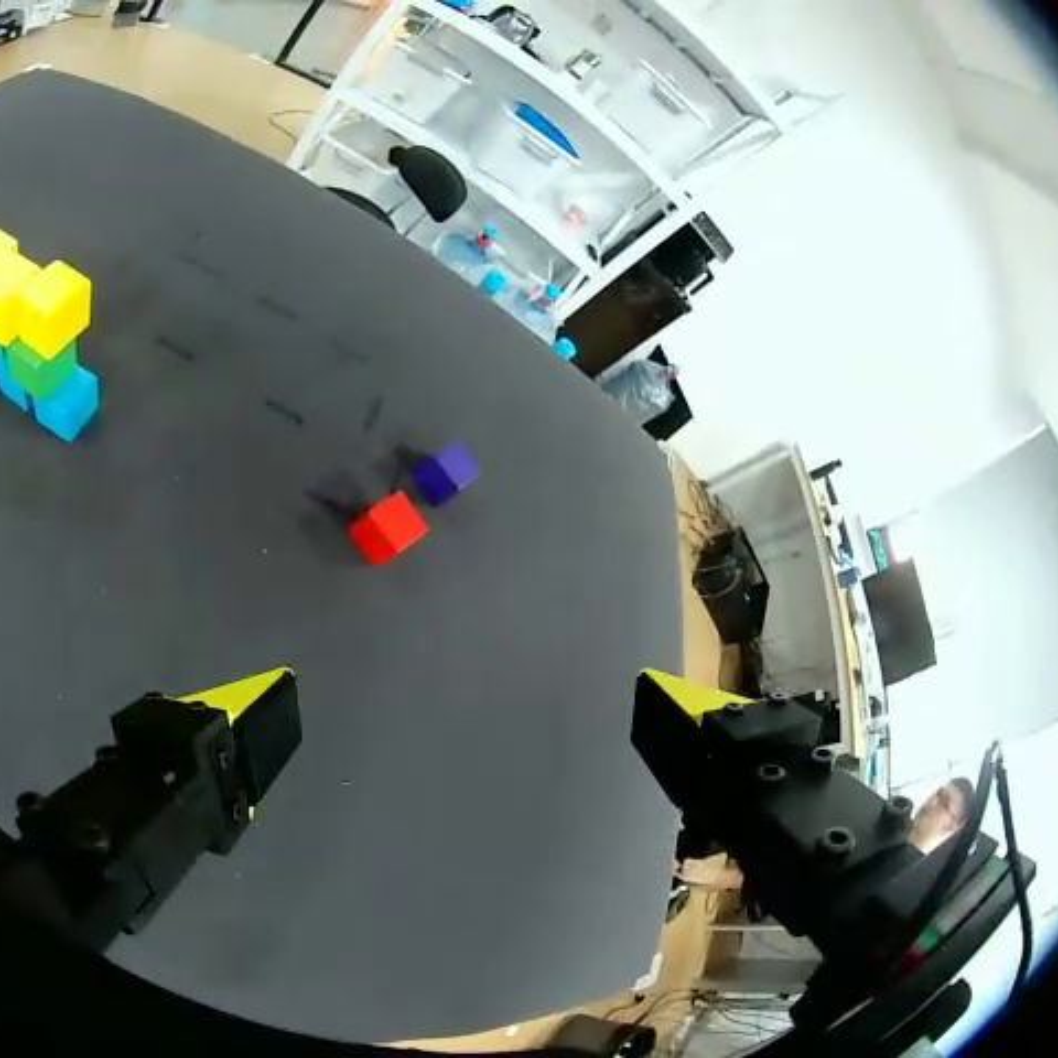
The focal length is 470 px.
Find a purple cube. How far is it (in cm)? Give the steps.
Position in the image: (441, 474)
Edges: (419, 490), (470, 456)
Size in pixels = sqrt((470 - 419)**2 + (490 - 456)**2) = 61 px
Actual size ~ 4.3 cm
Depth = focal length * actual size / size in pixels = 470 * 4.3 / 61 = 33.1 cm
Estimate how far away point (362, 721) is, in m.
0.24
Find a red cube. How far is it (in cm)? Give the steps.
Position in the image: (393, 523)
Edges: (360, 550), (414, 509)
Size in pixels = sqrt((414 - 360)**2 + (550 - 509)**2) = 68 px
Actual size ~ 4.2 cm
Depth = focal length * actual size / size in pixels = 470 * 4.2 / 68 = 29.0 cm
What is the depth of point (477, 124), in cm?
118.0
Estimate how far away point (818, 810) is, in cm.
4.5
